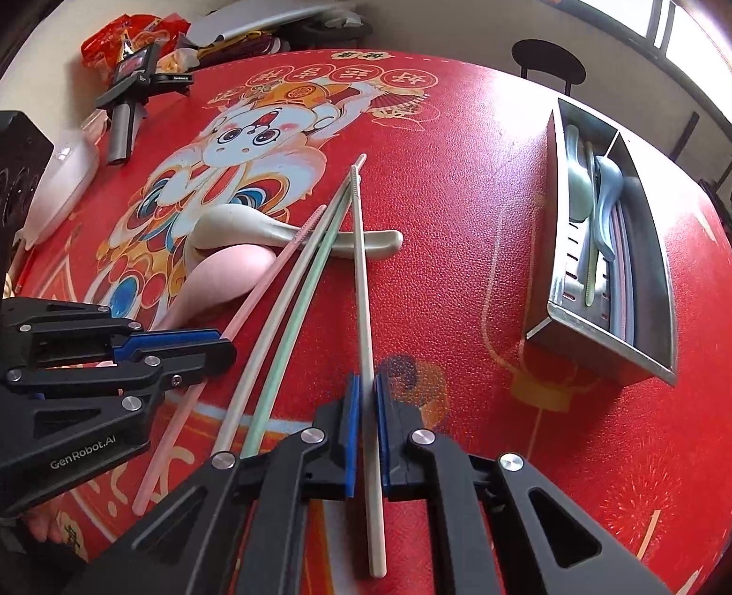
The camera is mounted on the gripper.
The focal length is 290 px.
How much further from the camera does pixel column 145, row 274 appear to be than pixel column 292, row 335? About 3.2 centimetres
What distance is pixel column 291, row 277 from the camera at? About 14.9 centimetres
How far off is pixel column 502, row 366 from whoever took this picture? About 13.1 centimetres
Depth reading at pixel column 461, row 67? About 31.6 centimetres
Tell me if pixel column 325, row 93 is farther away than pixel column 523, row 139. Yes
